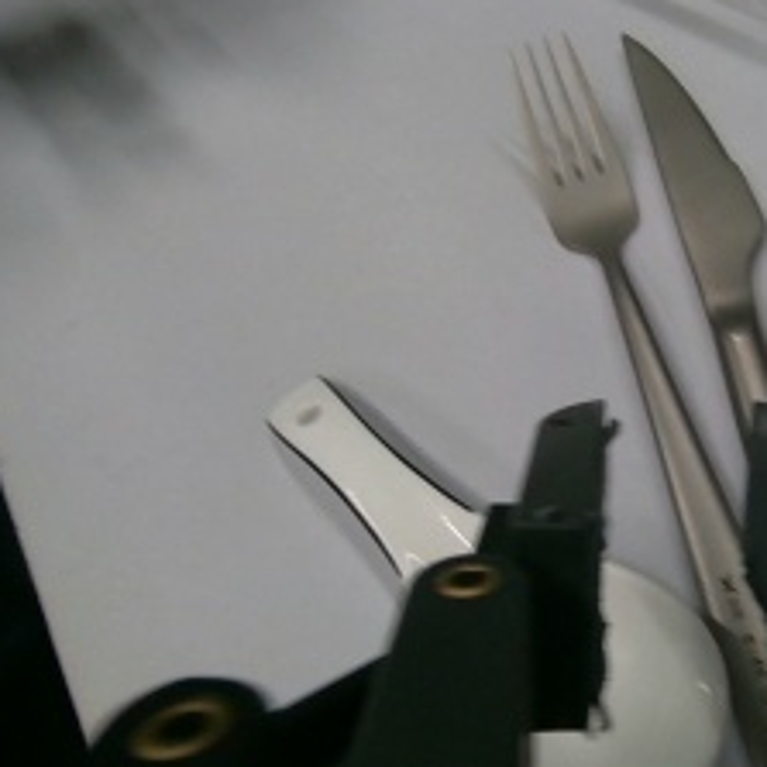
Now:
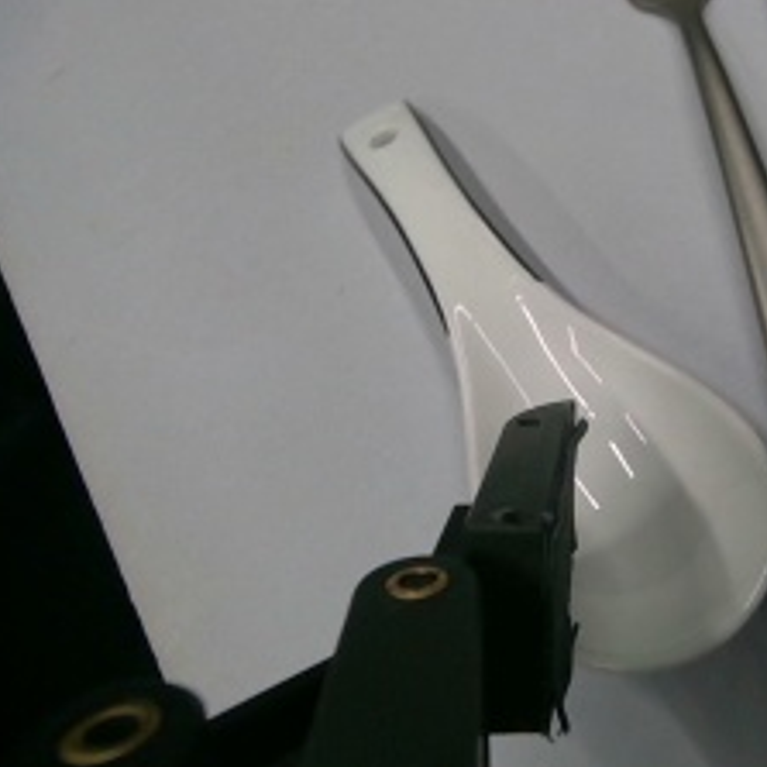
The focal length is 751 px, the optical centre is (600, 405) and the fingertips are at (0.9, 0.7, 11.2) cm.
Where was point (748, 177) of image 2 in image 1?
[664, 396]
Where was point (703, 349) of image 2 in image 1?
[634, 548]
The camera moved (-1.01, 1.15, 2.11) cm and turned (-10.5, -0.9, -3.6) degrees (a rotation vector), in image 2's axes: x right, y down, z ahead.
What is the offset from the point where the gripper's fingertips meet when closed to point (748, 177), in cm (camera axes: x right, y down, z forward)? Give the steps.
In image 1: (664, 396)
Lens distortion: small
Without the rotation = (664, 396) rotated by (10.5, 0.9, 3.6) degrees = (682, 261)
Disparity in y = 261 - 177 = 84 px
Pixels from centre = 261 - 405 = -144 px
Depth = (focal length * move down - pixels from centre * move ahead) / disparity = (751 * 1.15 - (-144) * 2.11) / 84 = (863.65 - (-303.84)) / 84 = 1167.49 / 84 = 13.9 cm
Right of the camera = (x - centre x) * depth / focal length = (748 - 600) * 13.9 / 751 = 2.7 cm
Down from the camera = (y - centre y) * depth / focal length = (177 - 405) * 13.9 / 751 = -4.2 cm
Offset = (right, down, depth) - fingertips = (2.7, -4.2, 13.9) - (0.9, 0.7, 11.2) = (1.8, -4.9, 2.7) cm
Between the fingers? no
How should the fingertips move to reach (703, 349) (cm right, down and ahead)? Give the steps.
In image 1: (634, 548)
Lens distortion: small
Without the rotation = (634, 548) rotated by (10.5, 0.9, 3.6) degrees = (641, 411)
Disparity in x = 641 - 703 = -62 px
Pixels from centre = 641 - 600 = 41 px
Depth = (focal length * move right - pixels from centre * move ahead) / disparity = (751 * (-1.01) - 41 * 2.11) / (-62) = (-758.51 - 86.51) / (-62) = -845.02 / (-62) = 13.6 cm
Right of the camera = (x - centre x) * depth / focal length = (703 - 600) * 13.6 / 751 = 1.9 cm
Down from the camera = (y - centre y) * depth / focal length = (349 - 405) * 13.6 / 751 = -1.0 cm
Offset = (right, down, depth) - fingertips = (1.9, -1.0, 13.6) - (0.9, 0.7, 11.2) = (1.0, -1.7, 2.4) cm
Between the fingers? no
